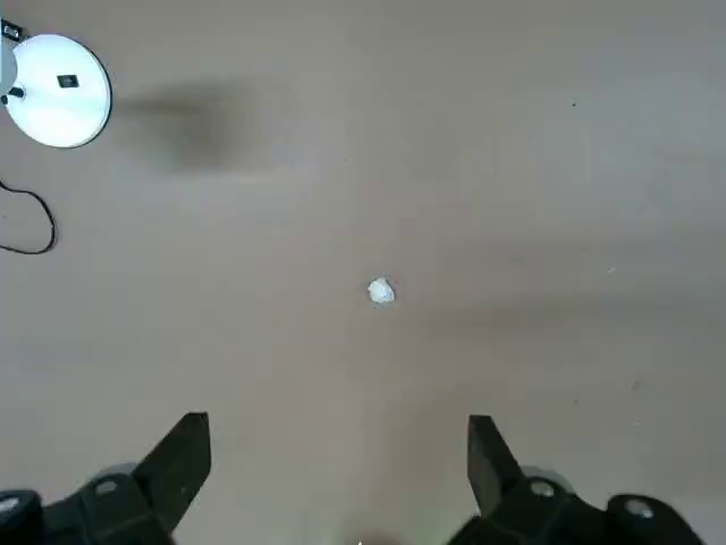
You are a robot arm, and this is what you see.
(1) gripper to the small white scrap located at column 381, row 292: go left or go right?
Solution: From what I can see, right.
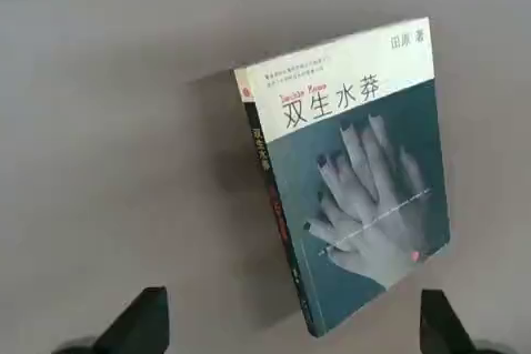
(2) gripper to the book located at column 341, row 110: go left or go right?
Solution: From what I can see, right.
